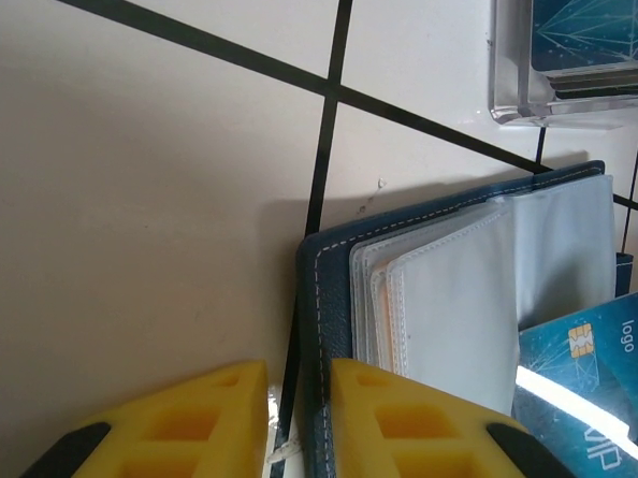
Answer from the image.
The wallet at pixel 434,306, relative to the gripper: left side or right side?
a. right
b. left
a.
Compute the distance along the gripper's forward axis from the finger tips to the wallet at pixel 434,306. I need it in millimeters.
16 millimeters
